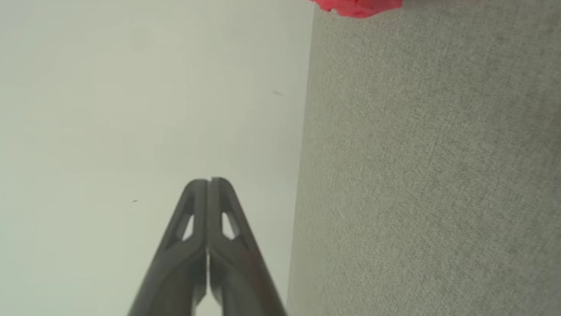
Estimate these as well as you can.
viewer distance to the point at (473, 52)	7.5 in.
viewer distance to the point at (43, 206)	22.9 in.
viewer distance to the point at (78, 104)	21.3 in.
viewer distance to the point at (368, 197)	11.8 in.
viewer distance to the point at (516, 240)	6.7 in.
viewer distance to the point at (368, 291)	11.6 in.
